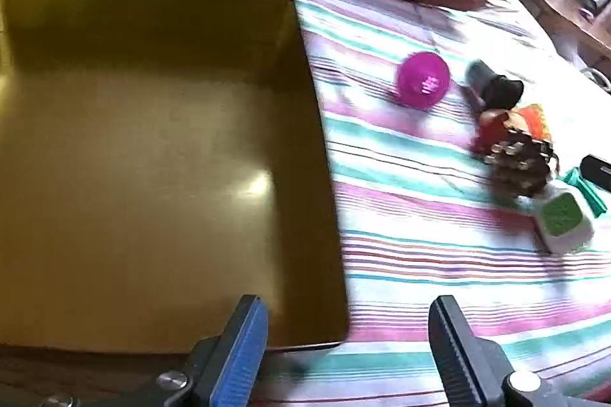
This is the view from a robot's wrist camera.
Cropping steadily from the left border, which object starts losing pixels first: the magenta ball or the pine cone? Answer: The magenta ball
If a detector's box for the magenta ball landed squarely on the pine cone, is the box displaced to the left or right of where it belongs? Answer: Right
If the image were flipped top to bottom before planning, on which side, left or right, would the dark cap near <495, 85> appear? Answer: Right
